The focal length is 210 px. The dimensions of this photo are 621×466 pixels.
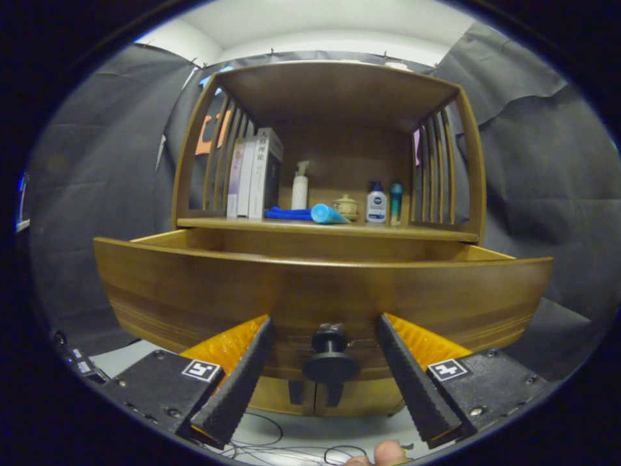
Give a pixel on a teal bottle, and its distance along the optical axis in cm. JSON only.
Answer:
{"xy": [396, 203], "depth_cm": 59.8}

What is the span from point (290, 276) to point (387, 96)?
0.525 m

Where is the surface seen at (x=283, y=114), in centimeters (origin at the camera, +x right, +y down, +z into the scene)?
(-9.1, -41.7, 53.6)

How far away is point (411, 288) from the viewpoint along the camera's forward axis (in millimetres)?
133

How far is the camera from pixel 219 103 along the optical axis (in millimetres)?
886

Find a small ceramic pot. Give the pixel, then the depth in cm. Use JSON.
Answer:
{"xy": [345, 208], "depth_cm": 55.7}

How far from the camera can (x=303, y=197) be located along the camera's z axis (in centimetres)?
59.9

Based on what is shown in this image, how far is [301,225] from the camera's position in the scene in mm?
301

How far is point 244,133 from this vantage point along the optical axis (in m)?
0.517

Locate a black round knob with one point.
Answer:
(330, 363)

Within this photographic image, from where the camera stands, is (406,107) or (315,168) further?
(315,168)

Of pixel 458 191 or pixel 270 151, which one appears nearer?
pixel 270 151

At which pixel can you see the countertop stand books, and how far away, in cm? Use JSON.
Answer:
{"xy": [255, 175], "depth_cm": 48.2}

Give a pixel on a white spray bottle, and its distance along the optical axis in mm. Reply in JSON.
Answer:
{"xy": [299, 187], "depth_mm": 592}

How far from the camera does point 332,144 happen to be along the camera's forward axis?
61.0cm

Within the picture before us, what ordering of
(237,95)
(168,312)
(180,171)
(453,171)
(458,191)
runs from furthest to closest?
(458,191)
(237,95)
(453,171)
(180,171)
(168,312)

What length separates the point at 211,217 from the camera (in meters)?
0.432

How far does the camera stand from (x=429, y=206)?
482 mm

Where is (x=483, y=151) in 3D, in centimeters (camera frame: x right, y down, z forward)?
(78.6, -44.5, 63.1)

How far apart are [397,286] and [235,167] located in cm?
49.2

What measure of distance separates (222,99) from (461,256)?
1366 millimetres

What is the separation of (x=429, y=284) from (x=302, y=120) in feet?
2.153

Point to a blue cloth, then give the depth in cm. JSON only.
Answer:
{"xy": [288, 213], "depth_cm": 50.6}
